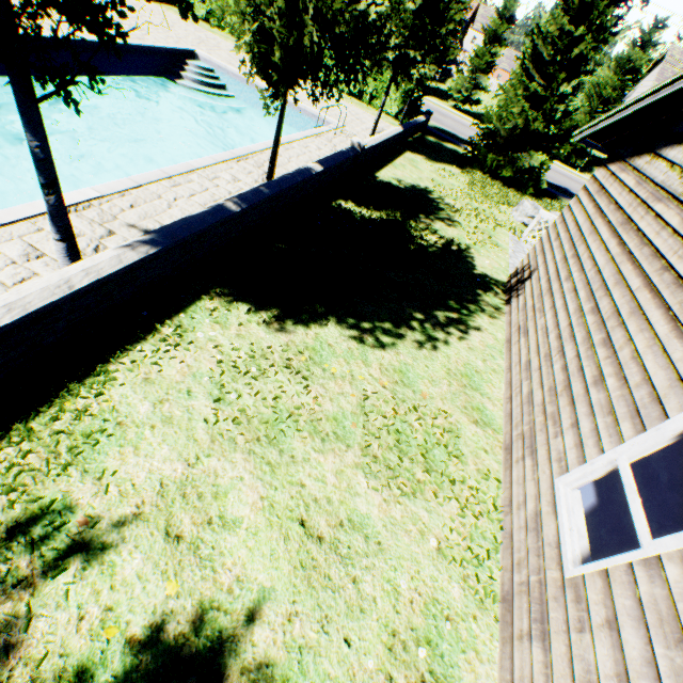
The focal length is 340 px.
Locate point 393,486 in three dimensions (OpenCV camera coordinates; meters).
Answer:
(0.65, 1.81, 4.29)

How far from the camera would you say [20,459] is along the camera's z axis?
3209 millimetres

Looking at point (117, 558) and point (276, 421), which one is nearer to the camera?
point (117, 558)

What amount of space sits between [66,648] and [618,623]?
412 centimetres

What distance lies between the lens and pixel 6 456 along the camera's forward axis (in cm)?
319

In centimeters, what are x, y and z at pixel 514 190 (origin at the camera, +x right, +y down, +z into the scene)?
(911, -793, 1794)

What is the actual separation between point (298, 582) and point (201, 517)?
1134 mm

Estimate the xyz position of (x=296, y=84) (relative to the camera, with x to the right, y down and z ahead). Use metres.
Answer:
(-1.01, -5.69, 7.57)

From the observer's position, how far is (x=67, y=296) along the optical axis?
370cm

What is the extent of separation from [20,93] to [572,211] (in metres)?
9.45

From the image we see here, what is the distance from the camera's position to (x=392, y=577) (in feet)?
11.7

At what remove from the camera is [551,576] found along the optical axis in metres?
3.31

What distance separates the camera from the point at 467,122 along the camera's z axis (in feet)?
99.0

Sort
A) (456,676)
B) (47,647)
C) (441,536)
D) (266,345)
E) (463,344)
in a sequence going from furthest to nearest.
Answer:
(463,344) → (266,345) → (441,536) → (456,676) → (47,647)

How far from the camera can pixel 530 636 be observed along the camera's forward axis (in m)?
3.19

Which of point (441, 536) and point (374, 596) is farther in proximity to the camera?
point (441, 536)

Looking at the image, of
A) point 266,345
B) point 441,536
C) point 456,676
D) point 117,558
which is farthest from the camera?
point 266,345

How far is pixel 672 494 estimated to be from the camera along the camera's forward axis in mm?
5918

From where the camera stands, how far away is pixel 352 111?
59.2 ft

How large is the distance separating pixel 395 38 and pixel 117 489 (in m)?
16.3

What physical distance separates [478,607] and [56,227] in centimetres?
676

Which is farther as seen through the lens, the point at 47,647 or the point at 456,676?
the point at 456,676

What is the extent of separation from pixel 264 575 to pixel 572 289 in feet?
20.4
